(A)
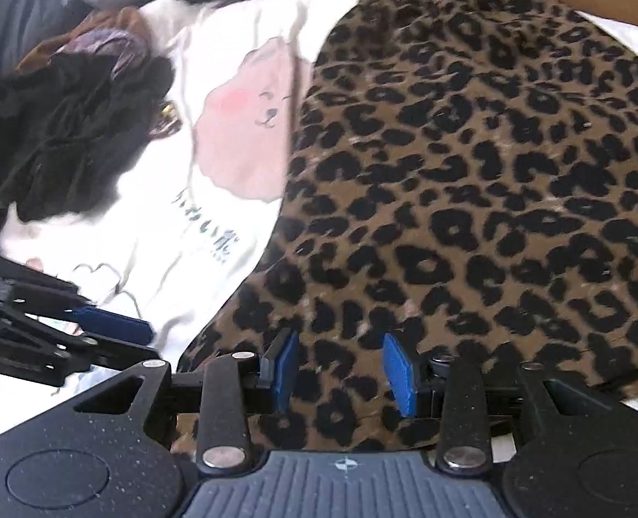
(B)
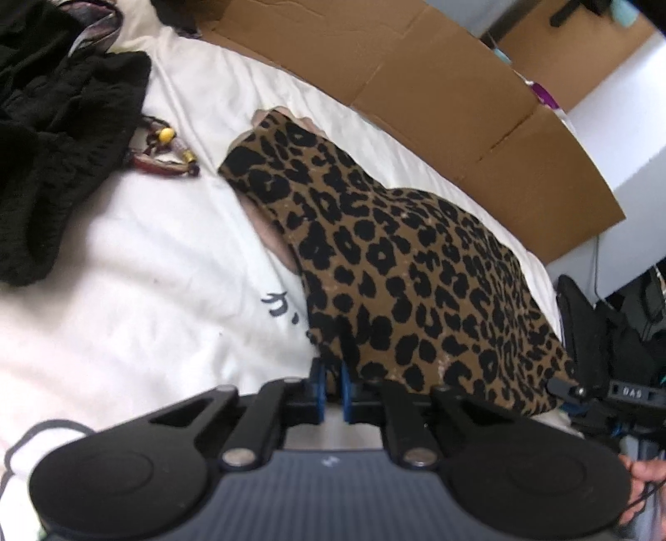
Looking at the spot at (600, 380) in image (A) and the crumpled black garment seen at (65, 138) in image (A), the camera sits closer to the spot at (600, 380) in image (A).
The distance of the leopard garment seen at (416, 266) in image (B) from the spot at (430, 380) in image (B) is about 7.0 cm.
